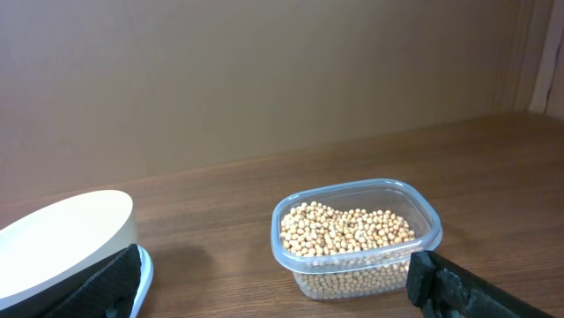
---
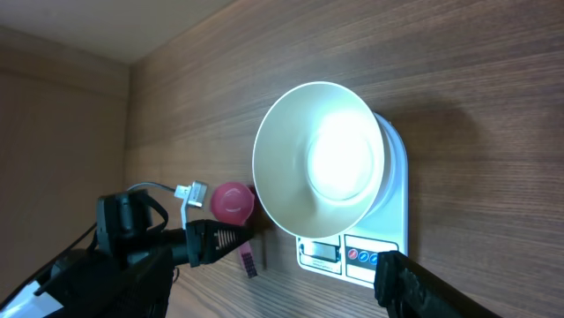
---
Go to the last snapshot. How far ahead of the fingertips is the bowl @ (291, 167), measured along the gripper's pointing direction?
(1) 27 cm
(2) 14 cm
(1)
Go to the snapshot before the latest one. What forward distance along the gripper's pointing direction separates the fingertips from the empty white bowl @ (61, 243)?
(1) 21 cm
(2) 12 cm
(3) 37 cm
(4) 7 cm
(1)
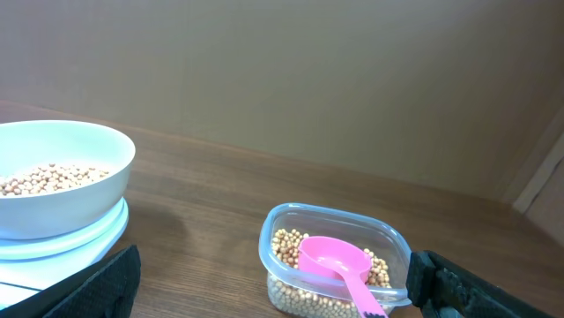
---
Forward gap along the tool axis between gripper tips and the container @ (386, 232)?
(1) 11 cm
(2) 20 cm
(2)
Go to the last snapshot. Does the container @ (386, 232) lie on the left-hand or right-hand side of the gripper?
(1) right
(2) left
(1)
